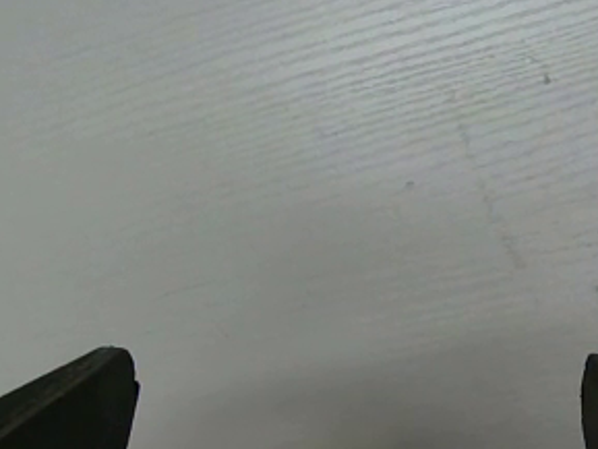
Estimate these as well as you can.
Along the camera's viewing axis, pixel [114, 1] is 298mm out.
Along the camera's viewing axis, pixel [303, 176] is 288mm out.
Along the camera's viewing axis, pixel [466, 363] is 279mm out.
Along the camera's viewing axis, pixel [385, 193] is 283mm out.
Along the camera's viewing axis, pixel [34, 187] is 305mm out.
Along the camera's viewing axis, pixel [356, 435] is 286mm out.
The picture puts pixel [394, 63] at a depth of 281mm.
